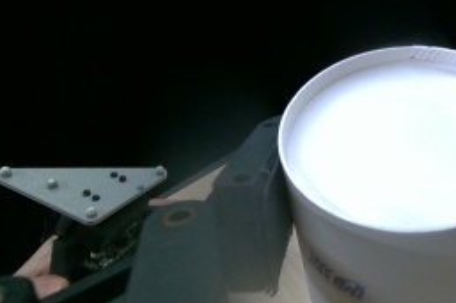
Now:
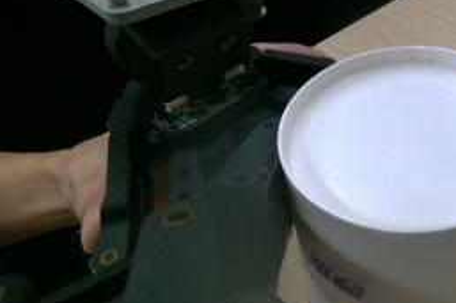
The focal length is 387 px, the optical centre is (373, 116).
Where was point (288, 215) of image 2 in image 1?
on the gripper
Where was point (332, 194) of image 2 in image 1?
moved
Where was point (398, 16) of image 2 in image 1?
hidden
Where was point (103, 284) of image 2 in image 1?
on the gripper
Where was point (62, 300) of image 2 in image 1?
on the gripper
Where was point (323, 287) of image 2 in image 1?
on the gripper
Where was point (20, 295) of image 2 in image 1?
on the gripper
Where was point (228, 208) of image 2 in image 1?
on the gripper
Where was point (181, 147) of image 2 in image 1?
out of view
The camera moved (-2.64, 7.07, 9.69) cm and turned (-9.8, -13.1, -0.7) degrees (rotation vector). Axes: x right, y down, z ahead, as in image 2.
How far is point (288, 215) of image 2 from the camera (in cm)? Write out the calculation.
In image 1: it moves with the camera, so can't triangulate
Depth by eye ~ 8.6 cm
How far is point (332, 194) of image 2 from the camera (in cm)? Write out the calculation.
In image 1: it moved, so can't triangulate
Depth by eye ~ 7.4 cm
